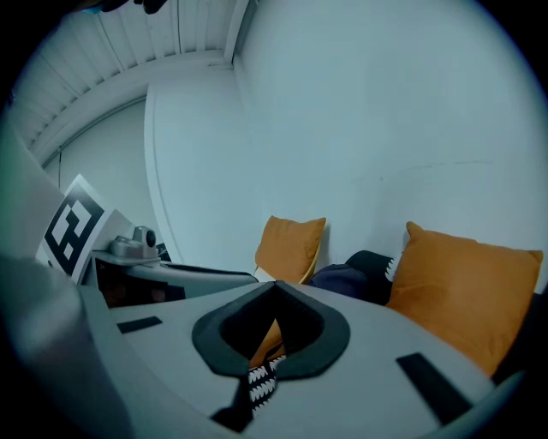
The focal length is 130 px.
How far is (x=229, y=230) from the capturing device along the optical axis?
3.804 feet

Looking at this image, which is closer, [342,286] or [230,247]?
[342,286]

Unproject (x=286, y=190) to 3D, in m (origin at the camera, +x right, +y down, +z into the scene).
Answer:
(0.077, -0.194, 0.870)

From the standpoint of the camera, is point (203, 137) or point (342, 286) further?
point (203, 137)

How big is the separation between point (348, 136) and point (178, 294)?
602 mm

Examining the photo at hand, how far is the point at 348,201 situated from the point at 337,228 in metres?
0.149

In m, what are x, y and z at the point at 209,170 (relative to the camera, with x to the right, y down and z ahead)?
(-0.592, -0.441, 1.050)

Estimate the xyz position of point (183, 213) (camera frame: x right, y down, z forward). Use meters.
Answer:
(-0.819, -0.055, 1.017)

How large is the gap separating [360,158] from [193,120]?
1420mm

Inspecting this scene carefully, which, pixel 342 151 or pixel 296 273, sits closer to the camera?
pixel 342 151

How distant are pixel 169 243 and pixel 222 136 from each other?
110.6 centimetres

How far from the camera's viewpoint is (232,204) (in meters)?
1.146

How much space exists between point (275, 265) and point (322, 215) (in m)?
0.385

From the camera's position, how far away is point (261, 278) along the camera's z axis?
2.750ft

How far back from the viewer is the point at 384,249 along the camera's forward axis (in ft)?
1.291

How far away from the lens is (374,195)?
0.389 m

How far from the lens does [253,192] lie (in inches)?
47.19

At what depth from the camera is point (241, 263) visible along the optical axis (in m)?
1.224

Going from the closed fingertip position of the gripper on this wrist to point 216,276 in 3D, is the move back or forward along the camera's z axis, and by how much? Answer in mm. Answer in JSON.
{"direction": "back", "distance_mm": 18}

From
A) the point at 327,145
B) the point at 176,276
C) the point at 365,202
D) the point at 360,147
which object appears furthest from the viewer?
the point at 327,145

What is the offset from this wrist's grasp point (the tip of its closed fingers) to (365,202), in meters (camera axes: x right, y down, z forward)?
(0.348, -0.115, 0.325)

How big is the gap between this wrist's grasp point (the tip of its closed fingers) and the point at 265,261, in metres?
0.761

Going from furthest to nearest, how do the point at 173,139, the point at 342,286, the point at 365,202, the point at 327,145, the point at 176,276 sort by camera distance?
the point at 173,139
the point at 327,145
the point at 365,202
the point at 342,286
the point at 176,276

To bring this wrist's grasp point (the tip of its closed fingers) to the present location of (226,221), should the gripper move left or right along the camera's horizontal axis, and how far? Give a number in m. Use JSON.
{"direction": "left", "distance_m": 0.440}

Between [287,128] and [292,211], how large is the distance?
0.528 m

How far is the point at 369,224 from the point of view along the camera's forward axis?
0.434 meters

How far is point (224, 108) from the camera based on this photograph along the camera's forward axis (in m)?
1.015
